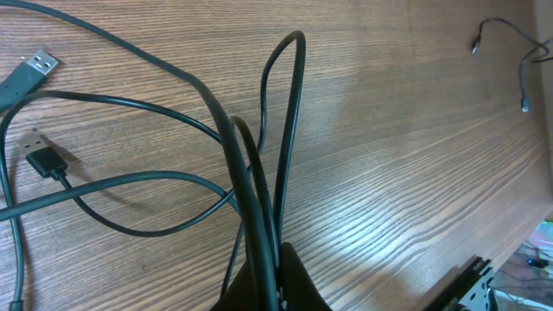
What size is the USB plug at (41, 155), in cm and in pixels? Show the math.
Real size: about 3.4 cm
Opposite edges: (24, 136), (60, 176)
Size in the image = sqrt((60 - 24)^2 + (176 - 136)^2) = 54 px
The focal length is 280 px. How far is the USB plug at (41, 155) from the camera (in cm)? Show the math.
Depth = focal length * real size / size in the image = 280 * 3.4 / 54 = 17.6 cm
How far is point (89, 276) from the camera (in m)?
0.198
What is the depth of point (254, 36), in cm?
26.8
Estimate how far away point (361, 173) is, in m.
0.339
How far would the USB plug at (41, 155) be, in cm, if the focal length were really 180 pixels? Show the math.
Depth = focal length * real size / size in the image = 180 * 3.4 / 54 = 11.3 cm
